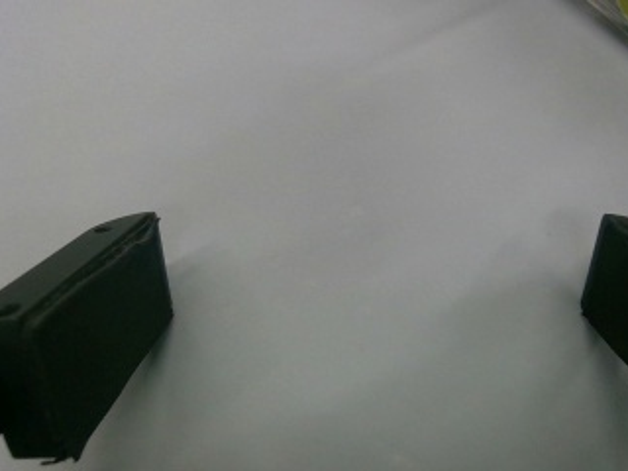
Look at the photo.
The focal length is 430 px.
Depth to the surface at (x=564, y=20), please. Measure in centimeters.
From where the picture was taken, the surface at (x=564, y=20) is about 12.7 centimeters away.
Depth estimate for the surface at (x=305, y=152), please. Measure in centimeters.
The surface at (x=305, y=152) appears at a camera distance of 11.5 centimeters.
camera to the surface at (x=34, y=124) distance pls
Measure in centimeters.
The depth of the surface at (x=34, y=124) is 12.5 centimeters.
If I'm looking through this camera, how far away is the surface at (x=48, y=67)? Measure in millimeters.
The range from the camera to the surface at (x=48, y=67) is 133 millimeters.
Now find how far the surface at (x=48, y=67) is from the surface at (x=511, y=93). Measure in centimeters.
The vector from the surface at (x=511, y=93) to the surface at (x=48, y=67) has a length of 13.7 centimeters.
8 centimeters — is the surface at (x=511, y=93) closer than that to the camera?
no
